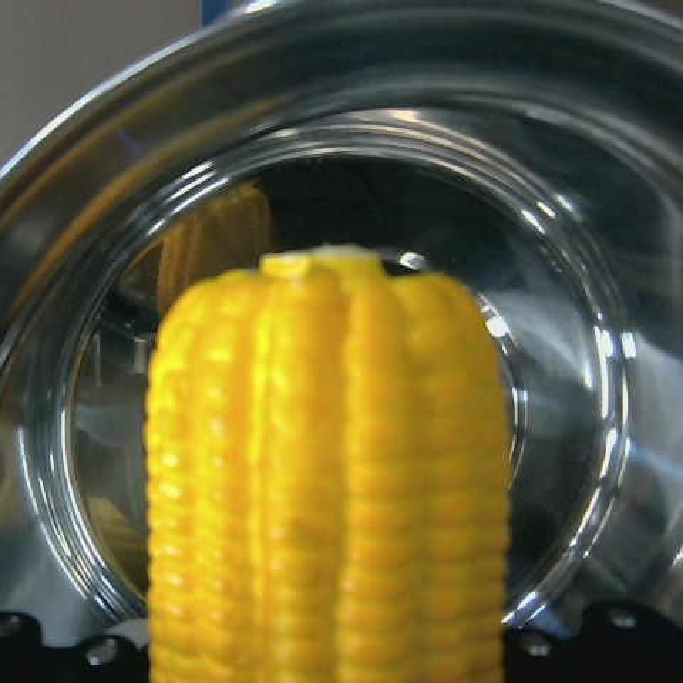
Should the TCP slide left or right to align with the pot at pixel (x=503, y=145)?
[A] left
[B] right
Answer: B
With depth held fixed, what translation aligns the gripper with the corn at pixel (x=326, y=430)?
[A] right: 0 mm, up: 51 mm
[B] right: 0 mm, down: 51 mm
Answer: A
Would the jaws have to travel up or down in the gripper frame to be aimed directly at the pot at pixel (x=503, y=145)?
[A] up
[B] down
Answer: A
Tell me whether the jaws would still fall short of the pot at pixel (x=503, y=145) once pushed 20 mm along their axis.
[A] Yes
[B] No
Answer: A
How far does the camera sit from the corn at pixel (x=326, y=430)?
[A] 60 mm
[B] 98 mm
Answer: B
